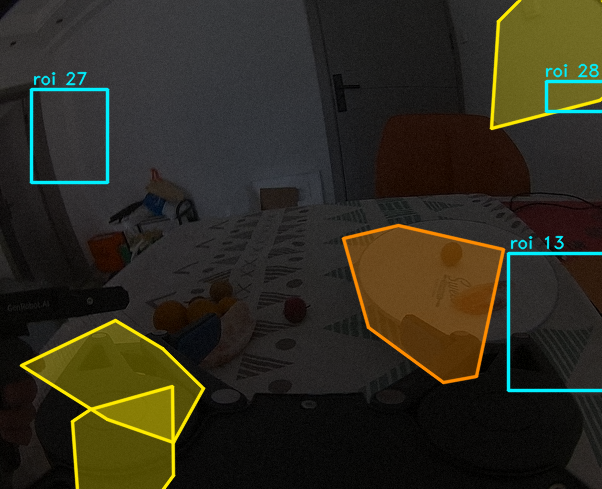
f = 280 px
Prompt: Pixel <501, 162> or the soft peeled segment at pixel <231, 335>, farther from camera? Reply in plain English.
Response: Between the soft peeled segment at pixel <231, 335> and pixel <501, 162>, the one that lies farther from the camera is pixel <501, 162>.

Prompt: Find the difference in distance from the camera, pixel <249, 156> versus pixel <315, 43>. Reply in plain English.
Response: Pixel <249, 156> sits deeper in the scene than pixel <315, 43>, by 0.38 m.

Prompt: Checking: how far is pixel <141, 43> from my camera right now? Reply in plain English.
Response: Pixel <141, 43> sits 1.33 m from the camera.

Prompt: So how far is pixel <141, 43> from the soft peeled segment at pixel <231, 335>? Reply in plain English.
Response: A straight line from pixel <141, 43> to the soft peeled segment at pixel <231, 335> would be 2.20 m long.

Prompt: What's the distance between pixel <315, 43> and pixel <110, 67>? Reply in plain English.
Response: Pixel <110, 67> lies at a distance from pixel <315, 43> of about 1.58 m.

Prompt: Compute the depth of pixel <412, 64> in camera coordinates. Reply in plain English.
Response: Seen from the camera, pixel <412, 64> lies at a depth of 1.32 m.

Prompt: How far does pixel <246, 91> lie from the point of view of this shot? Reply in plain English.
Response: Pixel <246, 91> has a depth from the camera of 1.50 m.

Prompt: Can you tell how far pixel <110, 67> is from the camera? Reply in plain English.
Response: The distance from the camera to pixel <110, 67> is 1.41 m.

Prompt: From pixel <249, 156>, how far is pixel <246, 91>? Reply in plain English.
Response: The straight-line distance between pixel <249, 156> and pixel <246, 91> is 0.43 m.

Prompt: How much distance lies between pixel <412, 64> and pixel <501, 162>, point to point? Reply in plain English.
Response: Measured in 3D, the distance from pixel <412, 64> to pixel <501, 162> is 1.08 m.

